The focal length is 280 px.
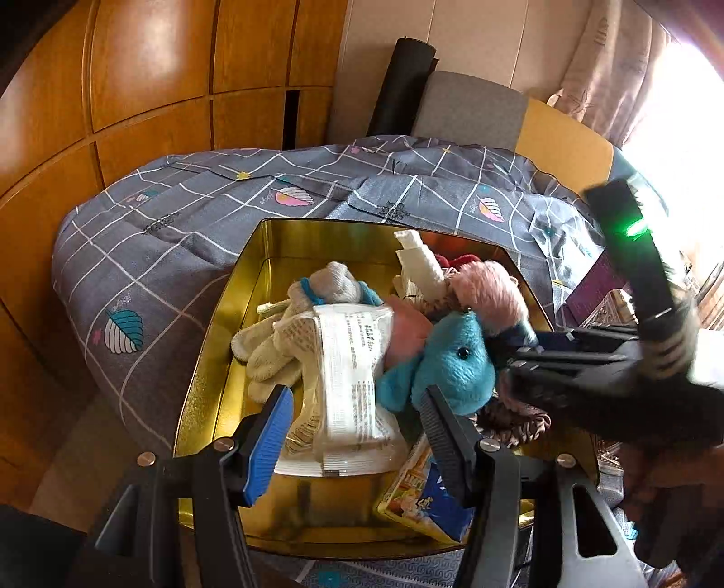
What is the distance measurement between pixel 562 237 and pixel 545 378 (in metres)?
0.56

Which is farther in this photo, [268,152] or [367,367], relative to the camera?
[268,152]

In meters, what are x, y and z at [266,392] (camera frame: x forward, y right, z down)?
(0.183, -0.062, 0.054)

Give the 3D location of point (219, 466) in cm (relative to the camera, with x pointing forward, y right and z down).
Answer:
(6.3, -3.8, 4.3)

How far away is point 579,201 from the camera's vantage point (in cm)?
68.1

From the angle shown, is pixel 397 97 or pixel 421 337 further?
pixel 397 97

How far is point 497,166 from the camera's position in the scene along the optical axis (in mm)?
620

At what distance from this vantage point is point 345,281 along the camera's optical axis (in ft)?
0.66

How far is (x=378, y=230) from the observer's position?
28.1cm

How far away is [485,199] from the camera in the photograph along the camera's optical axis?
0.47 metres

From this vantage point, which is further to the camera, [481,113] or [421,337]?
[481,113]

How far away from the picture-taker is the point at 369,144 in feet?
2.35

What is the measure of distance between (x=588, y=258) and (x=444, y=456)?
0.70 meters

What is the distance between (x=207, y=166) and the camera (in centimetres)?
49.7

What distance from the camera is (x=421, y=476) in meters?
0.14

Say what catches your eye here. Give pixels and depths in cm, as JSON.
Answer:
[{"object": "glossy gold metal tin", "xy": [254, 290], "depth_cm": 26.2}, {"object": "crinkled plastic packet", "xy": [349, 376], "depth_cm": 15.8}]

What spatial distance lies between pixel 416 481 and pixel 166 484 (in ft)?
0.42

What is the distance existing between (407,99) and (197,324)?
3.633ft
